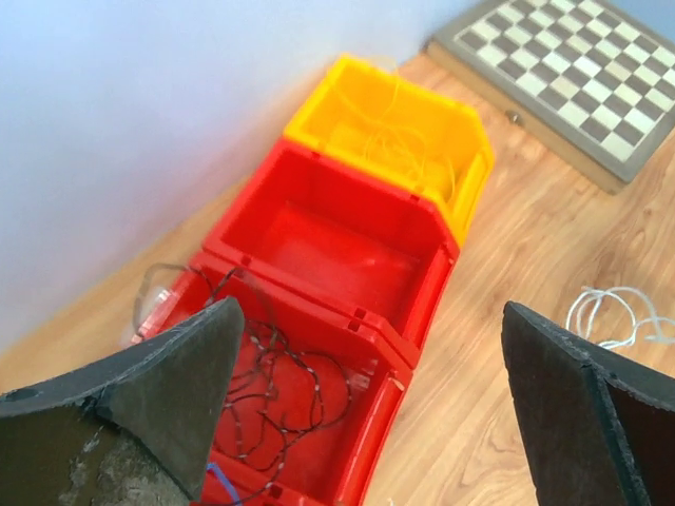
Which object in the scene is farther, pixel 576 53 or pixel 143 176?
pixel 576 53

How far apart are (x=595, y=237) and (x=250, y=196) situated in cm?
35.8

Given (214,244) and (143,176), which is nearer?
(214,244)

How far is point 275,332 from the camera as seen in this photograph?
0.371 metres

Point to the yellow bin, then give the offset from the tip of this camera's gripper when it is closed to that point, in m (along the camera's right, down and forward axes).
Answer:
[325,116], offset (-0.022, -0.150, 0.291)

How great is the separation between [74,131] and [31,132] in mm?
24

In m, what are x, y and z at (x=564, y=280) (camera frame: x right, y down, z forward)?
(0.226, 0.028, 0.436)

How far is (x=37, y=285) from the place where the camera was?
1.142 ft

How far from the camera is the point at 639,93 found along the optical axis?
54.1cm

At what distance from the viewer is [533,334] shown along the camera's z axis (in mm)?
117

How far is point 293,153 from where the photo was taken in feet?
1.251

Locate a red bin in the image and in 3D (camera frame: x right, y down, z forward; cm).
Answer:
[399,395], at (4.7, 10.7, 33.8)

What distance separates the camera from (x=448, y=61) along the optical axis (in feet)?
1.815

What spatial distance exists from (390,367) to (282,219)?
0.181 m

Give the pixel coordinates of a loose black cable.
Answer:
(296, 359)

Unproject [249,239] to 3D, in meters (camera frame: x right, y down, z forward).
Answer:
(-0.074, -0.011, 0.396)

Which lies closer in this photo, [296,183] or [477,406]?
[477,406]

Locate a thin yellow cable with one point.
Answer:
(406, 142)

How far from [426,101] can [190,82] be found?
0.214 meters

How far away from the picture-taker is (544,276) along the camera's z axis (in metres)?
0.436

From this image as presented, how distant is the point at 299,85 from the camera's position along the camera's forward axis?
0.431m
